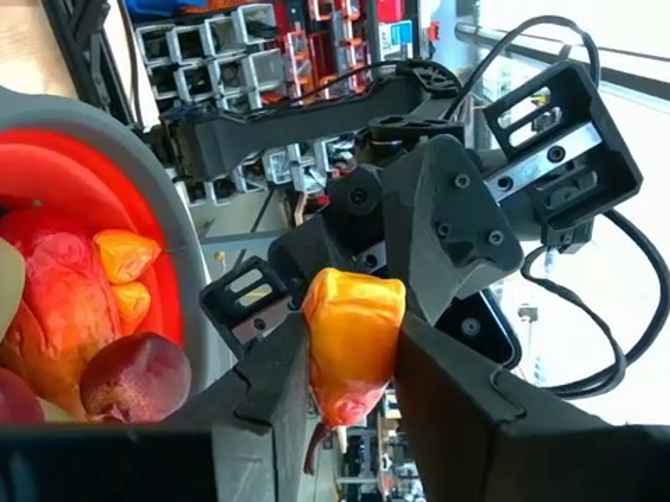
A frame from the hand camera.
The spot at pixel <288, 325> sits 9.5 cm from the camera.
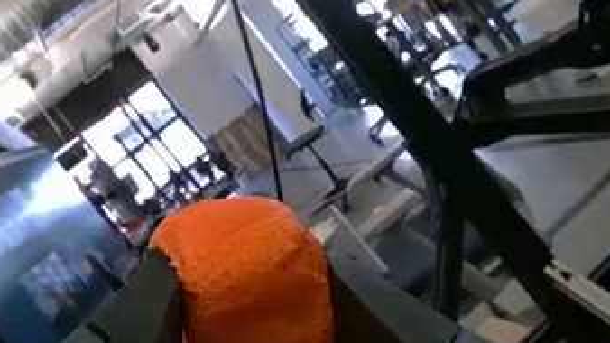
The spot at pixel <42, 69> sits 482.7 cm from the camera.
